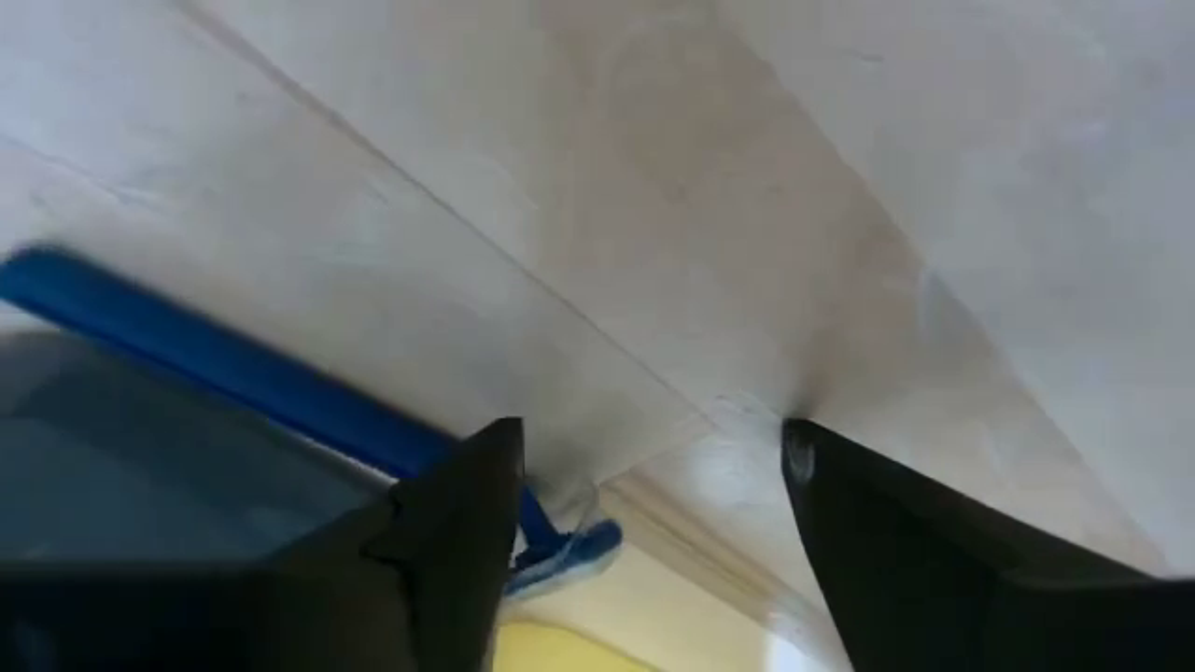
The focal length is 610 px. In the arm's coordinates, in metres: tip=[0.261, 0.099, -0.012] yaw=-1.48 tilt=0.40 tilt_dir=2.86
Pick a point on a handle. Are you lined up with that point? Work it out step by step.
Handle: at (404, 443)
Where the gripper would land: (659, 426)
Error right in the image ≈ -0.049 m
Error up in the image ≈ -0.008 m
Image right, in the arm's axes = (cos(yaw), sin(yaw)) = (cos(-1.48), sin(-1.48)) = (0.091, -0.996)
Image up, in the arm's axes = (-sin(yaw), cos(yaw)) = (0.996, 0.091)
Move = error right × image right + error up × image up = -0.049 × (0.091, -0.996) + (-0.008) × (0.996, 0.091) = (-0.012, 0.048) m
Target = tip + move = (0.261, 0.099) + (-0.012, 0.048) = (0.249, 0.147) m
Distance to move = √((-0.012)² + 0.048²) = 0.049 m
Lined up (within 0.02 m)? 0.049 ≥ 0.02, so no
